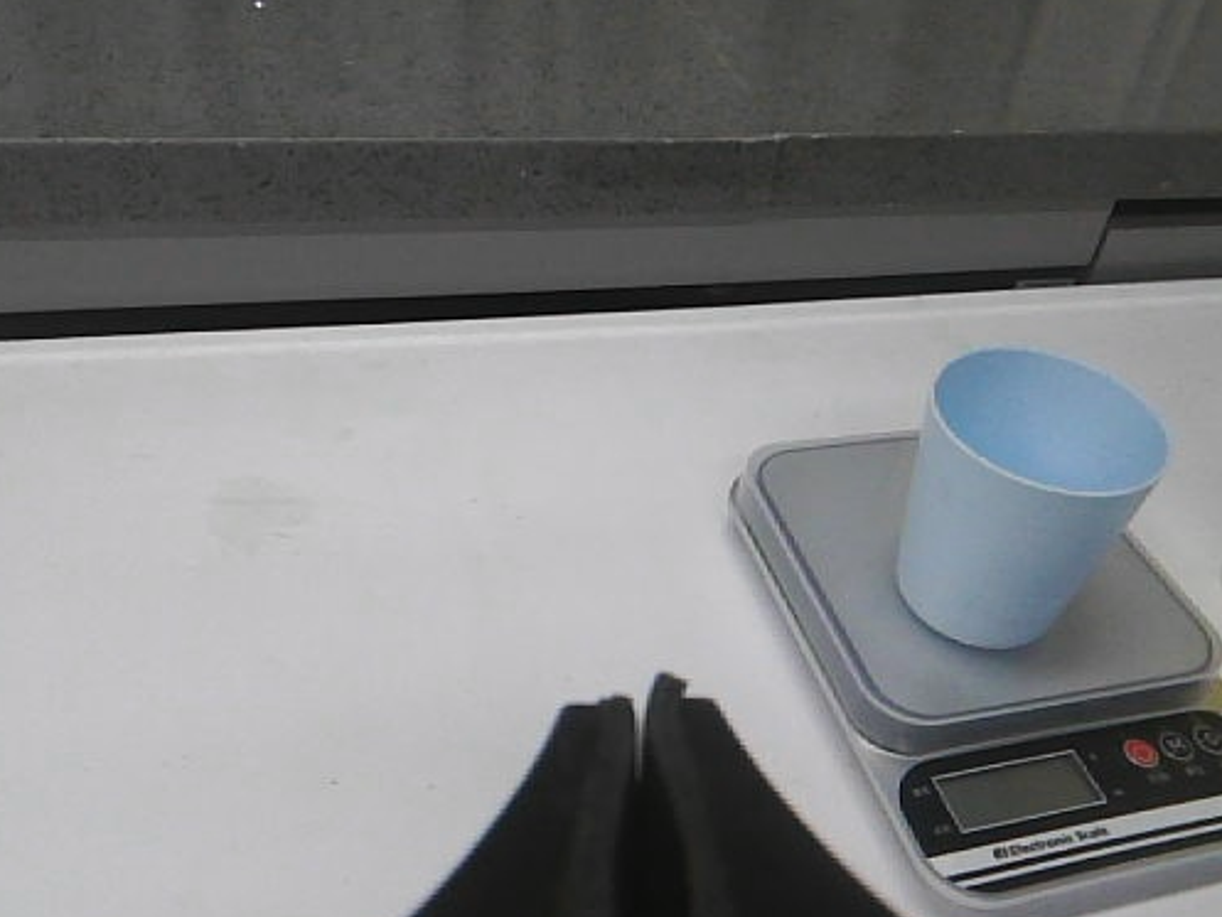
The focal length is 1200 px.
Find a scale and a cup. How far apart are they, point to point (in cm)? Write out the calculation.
Scale: pixel (1085, 758), depth ≈ 40.4 cm
Cup: pixel (1041, 456), depth ≈ 42.1 cm
Gap across the image ≈ 10.2 cm
Depth gap = 42.1 - 40.4 = 1.7 cm
Straight-line distance = √(gap across the image² + depth gap²) = √(10.2² + 1.7²) = 10.3 cm
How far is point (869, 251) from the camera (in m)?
0.654
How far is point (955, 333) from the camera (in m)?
0.647
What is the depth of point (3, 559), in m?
0.448
